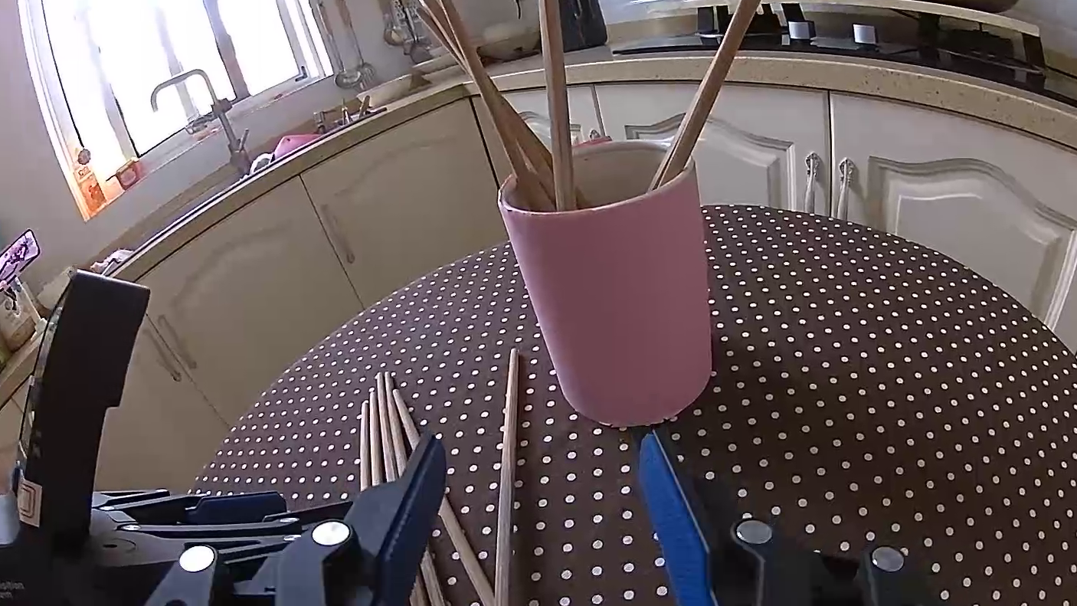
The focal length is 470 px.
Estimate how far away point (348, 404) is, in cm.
28.2
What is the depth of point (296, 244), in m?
0.872
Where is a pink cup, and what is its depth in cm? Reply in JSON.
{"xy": [614, 273], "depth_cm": 16.6}
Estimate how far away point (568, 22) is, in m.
0.973
